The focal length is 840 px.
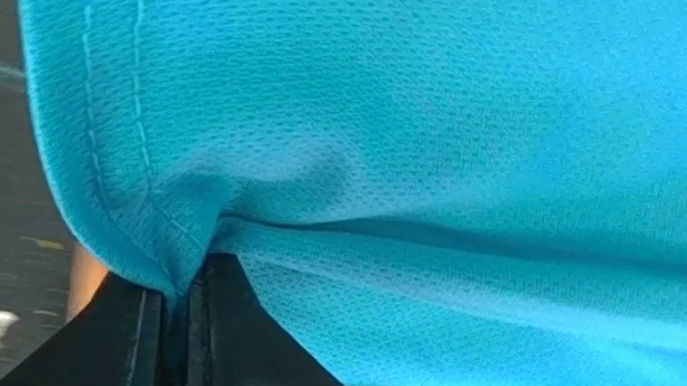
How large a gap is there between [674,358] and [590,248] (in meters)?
0.035

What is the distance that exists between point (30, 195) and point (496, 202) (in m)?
0.080

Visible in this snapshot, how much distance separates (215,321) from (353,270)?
0.141ft

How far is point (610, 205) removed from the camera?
154 millimetres

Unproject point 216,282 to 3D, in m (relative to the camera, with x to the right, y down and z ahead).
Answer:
(-0.018, 0.013, 0.117)

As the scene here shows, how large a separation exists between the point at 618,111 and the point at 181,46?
71mm

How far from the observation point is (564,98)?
0.453 feet

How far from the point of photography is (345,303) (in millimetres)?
144

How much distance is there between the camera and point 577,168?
0.146m

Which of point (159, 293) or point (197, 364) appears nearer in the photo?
point (197, 364)

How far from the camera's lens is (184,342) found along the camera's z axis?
10.2 centimetres

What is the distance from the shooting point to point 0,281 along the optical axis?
0.502ft

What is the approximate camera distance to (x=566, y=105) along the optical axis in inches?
5.47

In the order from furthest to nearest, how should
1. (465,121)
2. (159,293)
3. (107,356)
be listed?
(465,121)
(159,293)
(107,356)

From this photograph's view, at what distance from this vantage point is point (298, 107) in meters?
0.124

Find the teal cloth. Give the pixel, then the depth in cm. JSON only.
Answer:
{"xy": [564, 26], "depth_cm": 13.2}

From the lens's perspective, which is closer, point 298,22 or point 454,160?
point 298,22

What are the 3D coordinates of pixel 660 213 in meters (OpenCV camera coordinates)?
(0.053, 0.003, 0.158)
